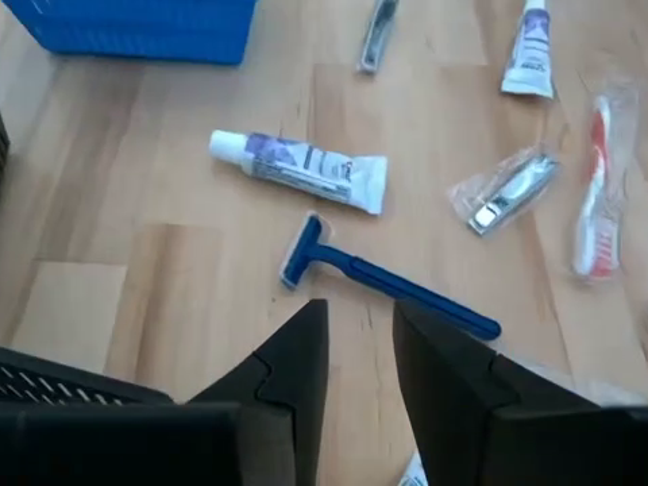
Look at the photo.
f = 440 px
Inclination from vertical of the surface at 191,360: 90°
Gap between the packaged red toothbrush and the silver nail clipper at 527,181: 22 millimetres
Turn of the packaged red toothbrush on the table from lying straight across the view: 67°
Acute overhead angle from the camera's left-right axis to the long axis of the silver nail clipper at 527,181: 41°
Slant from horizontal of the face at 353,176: 7°
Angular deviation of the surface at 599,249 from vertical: 85°
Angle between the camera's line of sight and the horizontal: 61°
